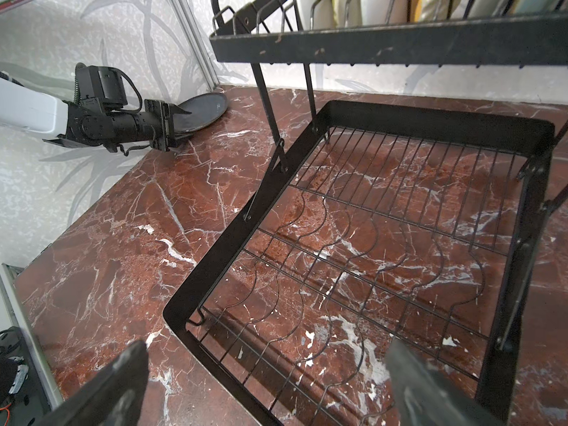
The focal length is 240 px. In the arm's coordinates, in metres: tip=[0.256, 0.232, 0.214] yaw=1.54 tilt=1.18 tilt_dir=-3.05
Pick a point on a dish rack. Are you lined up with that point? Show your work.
Dish rack: pixel (381, 240)
Going straight down, the gripper lands at: (326, 401)
Error right in the image ≈ 0.099 m
Error up in the image ≈ 0.162 m
Image right, in the arm's axes = (cos(yaw), sin(yaw)) = (cos(1.54), sin(1.54)) = (0.031, 1.000)
Image up, in the arm's axes = (-sin(yaw), cos(yaw)) = (-1.000, 0.031)
Move = error right * image right + error up * image up = 0.099 * (0.031, 1.000) + 0.162 * (-1.000, 0.031) = (-0.159, 0.104) m
Target = tip + move = (0.256, 0.232) + (-0.159, 0.104) = (0.097, 0.336) m
Distance to move = sqrt((-0.159)^2 + 0.104^2) = 0.190 m
Lined up (within 0.02 m)? 0.190 >= 0.02, so no
